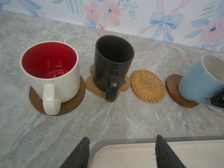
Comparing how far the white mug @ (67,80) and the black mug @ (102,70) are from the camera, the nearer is the white mug.
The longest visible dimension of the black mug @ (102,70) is 12.3 centimetres.
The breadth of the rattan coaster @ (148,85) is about 10.7 centimetres.
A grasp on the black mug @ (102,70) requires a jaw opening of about 7.1 centimetres.
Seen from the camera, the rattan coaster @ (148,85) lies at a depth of 31.8 centimetres.
